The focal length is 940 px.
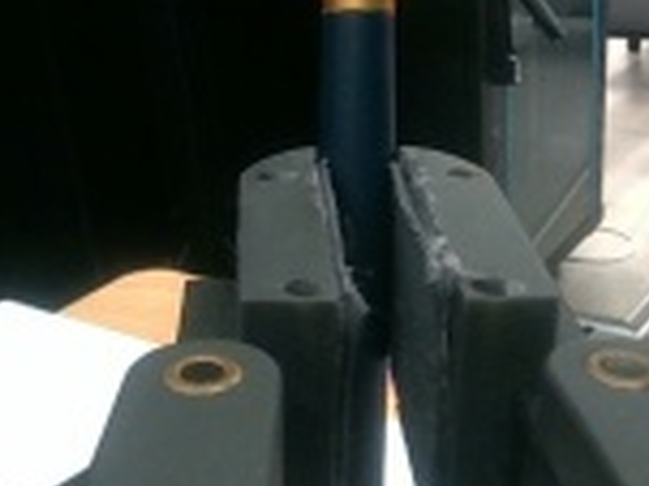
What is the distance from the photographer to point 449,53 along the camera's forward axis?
1.397m

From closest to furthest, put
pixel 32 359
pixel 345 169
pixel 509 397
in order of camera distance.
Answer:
1. pixel 509 397
2. pixel 345 169
3. pixel 32 359

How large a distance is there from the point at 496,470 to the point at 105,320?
46.6 centimetres

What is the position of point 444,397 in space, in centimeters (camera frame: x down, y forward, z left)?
(1.3, 8.1, -1.0)

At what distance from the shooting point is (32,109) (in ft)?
4.240

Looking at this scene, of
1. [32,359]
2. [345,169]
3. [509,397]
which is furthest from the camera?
[32,359]

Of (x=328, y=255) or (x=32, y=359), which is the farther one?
(x=32, y=359)

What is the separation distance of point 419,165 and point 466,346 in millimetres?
29

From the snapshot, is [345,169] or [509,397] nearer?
[509,397]

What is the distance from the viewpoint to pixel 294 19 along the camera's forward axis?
134.4 cm

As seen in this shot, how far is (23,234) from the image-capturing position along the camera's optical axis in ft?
4.297

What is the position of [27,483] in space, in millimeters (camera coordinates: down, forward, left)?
(96, 365, 118)

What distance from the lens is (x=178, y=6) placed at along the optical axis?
54.24 inches

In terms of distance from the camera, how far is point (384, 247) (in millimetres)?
103

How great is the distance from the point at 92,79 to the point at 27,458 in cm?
107.5

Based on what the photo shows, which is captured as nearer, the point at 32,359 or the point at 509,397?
the point at 509,397

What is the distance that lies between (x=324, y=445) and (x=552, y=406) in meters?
0.020

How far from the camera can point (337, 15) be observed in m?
0.098

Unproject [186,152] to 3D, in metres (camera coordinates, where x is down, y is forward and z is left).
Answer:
(-0.139, 1.445, 0.214)

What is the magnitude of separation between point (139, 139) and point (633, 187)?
4.926ft

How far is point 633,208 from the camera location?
2367 mm

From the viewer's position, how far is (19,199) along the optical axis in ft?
4.254
